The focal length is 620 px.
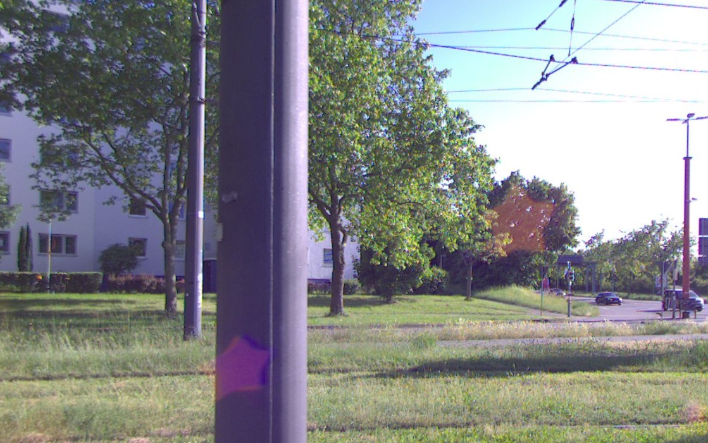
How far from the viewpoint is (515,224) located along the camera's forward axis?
197ft

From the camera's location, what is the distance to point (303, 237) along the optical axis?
87.2 inches

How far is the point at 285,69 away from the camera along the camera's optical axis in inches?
86.8

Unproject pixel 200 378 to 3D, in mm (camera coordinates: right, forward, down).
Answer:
(-2174, 8919, 2145)

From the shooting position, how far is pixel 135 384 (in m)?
8.04

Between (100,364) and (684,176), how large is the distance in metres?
39.1

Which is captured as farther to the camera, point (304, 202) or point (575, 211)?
point (575, 211)

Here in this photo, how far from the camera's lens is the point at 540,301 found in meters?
45.8

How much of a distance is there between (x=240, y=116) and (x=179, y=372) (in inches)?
310

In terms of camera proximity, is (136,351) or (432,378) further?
(136,351)

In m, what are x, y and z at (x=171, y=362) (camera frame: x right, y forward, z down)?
(-2.87, 9.98, 2.16)

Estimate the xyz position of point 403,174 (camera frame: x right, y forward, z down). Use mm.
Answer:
(2374, 29813, -2133)

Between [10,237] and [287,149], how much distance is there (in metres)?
44.1

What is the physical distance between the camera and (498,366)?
10.5 meters

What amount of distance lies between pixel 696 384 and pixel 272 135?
8.90 metres

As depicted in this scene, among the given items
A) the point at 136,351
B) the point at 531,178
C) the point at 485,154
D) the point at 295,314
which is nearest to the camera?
the point at 295,314

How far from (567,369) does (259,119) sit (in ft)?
31.7

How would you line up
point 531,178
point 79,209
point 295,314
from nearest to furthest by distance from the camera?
1. point 295,314
2. point 79,209
3. point 531,178

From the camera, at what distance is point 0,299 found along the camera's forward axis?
27.9 metres

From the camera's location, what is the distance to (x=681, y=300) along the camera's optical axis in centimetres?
3828

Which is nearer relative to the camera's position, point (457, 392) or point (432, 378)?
point (457, 392)

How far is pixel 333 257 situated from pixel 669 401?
21737mm

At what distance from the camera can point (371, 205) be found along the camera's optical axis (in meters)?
32.4
